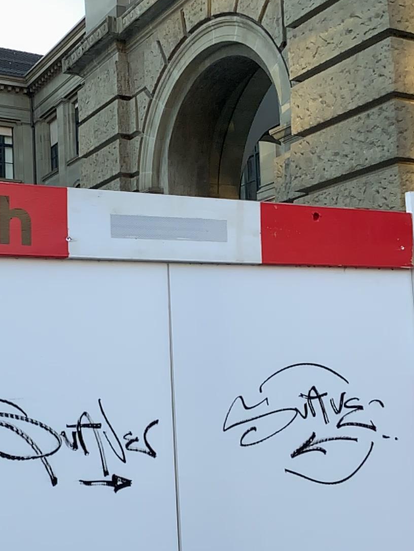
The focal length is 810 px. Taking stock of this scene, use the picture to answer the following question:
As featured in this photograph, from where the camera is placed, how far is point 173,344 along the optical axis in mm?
1797

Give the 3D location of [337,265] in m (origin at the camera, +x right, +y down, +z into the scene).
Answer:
(0.33, -0.03, 2.07)

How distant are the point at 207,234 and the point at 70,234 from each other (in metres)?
0.33

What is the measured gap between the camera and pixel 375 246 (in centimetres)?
215

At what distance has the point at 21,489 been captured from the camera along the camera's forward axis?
1.56 meters

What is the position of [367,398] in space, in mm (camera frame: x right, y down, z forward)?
(408, 314, 2088)

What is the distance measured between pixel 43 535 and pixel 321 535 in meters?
0.72

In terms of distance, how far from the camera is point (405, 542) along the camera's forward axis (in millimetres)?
2098

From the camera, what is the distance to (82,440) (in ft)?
5.41

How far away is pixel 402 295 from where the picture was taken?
7.23 ft

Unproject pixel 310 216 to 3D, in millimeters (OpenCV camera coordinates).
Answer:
(254, -147, 2024)

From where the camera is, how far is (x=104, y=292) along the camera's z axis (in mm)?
1720

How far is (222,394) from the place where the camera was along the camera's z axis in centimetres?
185

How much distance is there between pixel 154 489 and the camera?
173 centimetres
